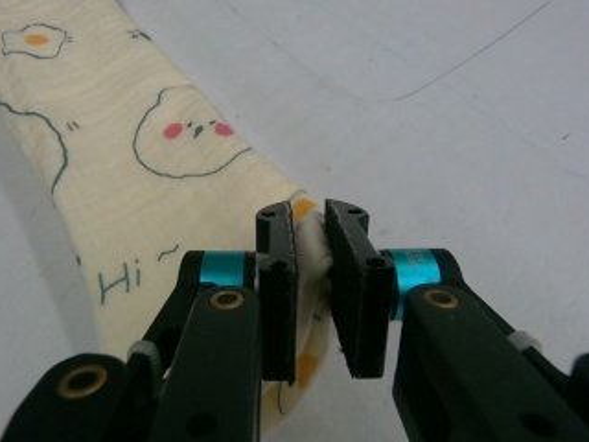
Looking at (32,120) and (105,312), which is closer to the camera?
(105,312)

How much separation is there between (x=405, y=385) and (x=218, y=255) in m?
0.043

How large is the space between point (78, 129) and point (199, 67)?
0.243 ft

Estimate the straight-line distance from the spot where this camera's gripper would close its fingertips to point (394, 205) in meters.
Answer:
0.054

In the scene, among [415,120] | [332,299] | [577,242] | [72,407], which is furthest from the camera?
[415,120]

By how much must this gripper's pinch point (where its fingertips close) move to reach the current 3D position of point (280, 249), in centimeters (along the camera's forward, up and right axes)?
(-3.4, 0.1, -0.4)

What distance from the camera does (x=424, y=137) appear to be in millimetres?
167

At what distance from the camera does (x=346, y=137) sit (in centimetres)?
16.9

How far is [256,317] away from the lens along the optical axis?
0.063 meters

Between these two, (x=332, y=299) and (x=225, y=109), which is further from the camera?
(x=225, y=109)

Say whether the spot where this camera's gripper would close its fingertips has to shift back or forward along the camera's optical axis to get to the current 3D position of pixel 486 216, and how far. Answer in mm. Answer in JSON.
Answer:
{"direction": "forward", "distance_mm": 35}

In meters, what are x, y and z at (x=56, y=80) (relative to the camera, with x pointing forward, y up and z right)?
(0.162, 0.060, -0.101)

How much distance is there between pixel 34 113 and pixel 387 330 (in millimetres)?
159

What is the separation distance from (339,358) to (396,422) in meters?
0.023

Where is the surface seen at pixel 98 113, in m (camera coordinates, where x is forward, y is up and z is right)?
(0.151, 0.042, -0.077)

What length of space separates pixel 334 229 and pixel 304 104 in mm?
102

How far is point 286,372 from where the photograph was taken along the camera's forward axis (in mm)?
76

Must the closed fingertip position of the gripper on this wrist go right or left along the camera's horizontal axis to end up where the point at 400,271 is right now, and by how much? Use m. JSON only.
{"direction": "right", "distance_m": 0.020}

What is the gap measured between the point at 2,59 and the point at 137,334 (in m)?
0.152

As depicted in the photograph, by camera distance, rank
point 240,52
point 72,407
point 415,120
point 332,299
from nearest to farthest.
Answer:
point 72,407
point 332,299
point 415,120
point 240,52

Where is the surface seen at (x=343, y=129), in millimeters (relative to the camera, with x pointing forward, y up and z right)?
(171, 39, 20)

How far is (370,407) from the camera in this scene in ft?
0.387

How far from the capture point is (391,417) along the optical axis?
0.382 ft

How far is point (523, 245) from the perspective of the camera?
141 mm

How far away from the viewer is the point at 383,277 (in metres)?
0.074

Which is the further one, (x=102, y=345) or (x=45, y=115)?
(x=45, y=115)

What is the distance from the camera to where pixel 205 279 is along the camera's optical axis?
0.261 feet
